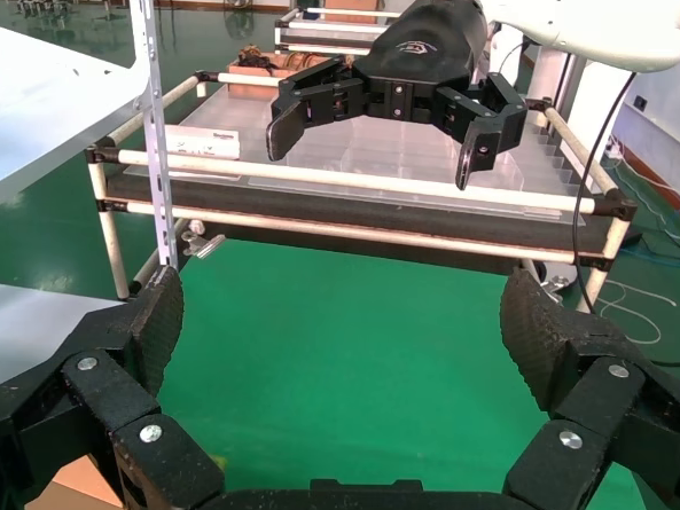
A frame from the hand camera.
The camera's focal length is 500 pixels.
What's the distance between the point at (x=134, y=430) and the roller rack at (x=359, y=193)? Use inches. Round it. 38
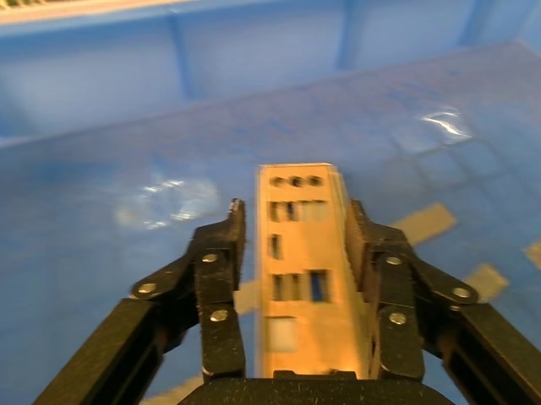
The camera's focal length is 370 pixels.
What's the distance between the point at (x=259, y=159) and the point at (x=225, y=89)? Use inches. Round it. 3
